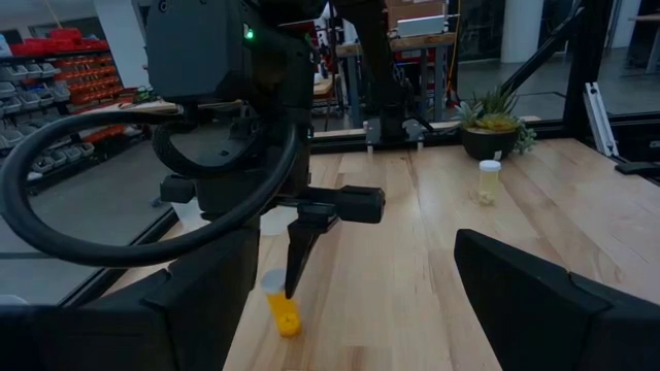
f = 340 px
The spot at 245,65 vs the spot at 422,57: is the first one nearer the camera? Answer yes or no. Yes.
The spot at 230,83 or the spot at 468,187, farther from camera? The spot at 468,187.
What distance separates the spot at 547,94 from the camera? 3.831 m.
distance from camera to the spot at 441,239? 0.416 m.
does the camera sit more than 0.2 m from the spot at 614,241
Answer yes or no. Yes.
